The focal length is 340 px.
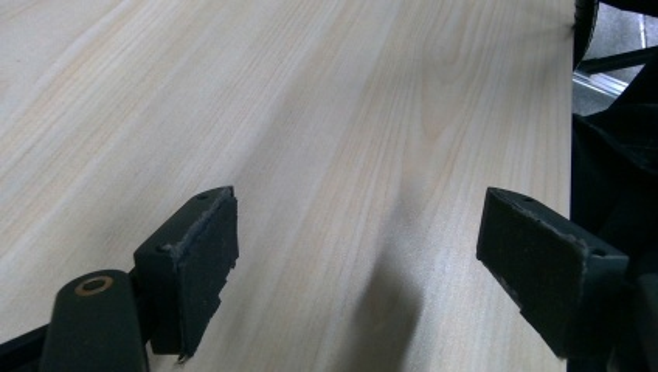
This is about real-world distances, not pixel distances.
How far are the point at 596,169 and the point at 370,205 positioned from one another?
0.20m

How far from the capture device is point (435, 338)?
117 millimetres

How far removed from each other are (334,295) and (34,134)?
127 millimetres

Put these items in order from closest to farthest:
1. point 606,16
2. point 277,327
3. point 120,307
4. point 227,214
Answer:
point 120,307, point 227,214, point 277,327, point 606,16

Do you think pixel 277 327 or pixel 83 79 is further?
pixel 83 79

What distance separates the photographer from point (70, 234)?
0.370ft

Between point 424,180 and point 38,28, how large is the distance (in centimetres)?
18.1

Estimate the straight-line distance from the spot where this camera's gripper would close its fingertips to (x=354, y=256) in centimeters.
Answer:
2.4

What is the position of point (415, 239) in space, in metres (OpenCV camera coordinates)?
(0.034, 0.021, 0.132)

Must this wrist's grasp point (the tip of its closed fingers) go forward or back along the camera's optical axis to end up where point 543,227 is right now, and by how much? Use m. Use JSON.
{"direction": "back", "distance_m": 0.038}

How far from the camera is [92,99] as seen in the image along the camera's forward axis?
0.14 metres

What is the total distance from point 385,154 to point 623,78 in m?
1.41

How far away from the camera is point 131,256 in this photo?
0.11 metres

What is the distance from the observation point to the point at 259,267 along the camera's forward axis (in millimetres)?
118

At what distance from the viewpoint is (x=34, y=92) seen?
0.13 meters

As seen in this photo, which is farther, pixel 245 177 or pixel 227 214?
pixel 245 177

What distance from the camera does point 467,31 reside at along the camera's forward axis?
0.632 ft

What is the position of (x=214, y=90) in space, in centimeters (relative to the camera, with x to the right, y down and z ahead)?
(-4.9, -4.2, 14.7)

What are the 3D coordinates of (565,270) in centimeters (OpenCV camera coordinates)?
(4.9, 1.7, 6.8)

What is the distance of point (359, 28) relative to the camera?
17.9 cm

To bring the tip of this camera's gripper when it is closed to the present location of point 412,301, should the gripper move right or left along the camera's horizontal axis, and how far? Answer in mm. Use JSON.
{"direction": "right", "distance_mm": 20}

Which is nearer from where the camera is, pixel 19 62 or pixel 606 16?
pixel 19 62

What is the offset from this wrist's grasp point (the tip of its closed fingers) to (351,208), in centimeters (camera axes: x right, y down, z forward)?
(-0.1, 0.3, 2.1)

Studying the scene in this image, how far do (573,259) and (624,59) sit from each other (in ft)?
4.33

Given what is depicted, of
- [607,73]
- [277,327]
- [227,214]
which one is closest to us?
[227,214]

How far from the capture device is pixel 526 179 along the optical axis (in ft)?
0.50
